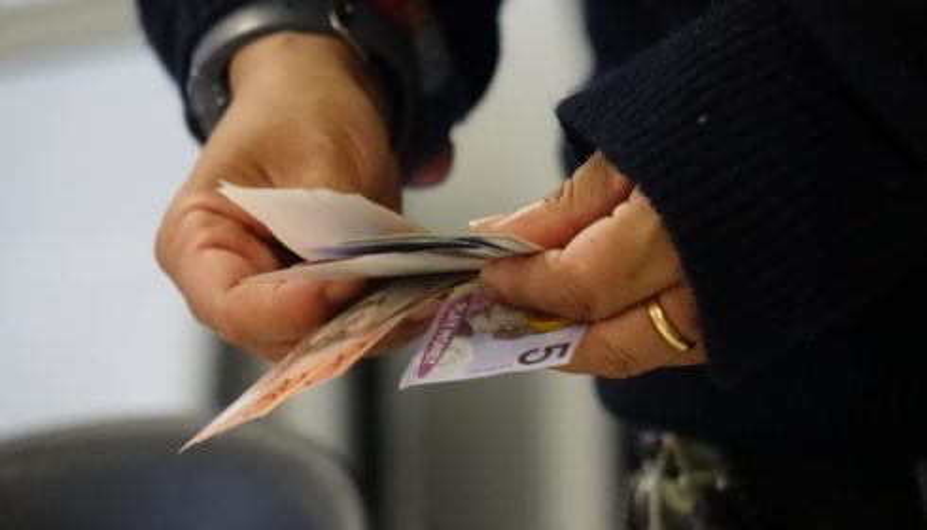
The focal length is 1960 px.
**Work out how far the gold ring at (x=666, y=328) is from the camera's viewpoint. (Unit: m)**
That's 0.644 metres.

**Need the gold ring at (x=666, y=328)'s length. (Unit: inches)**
Approximately 0.8 inches.

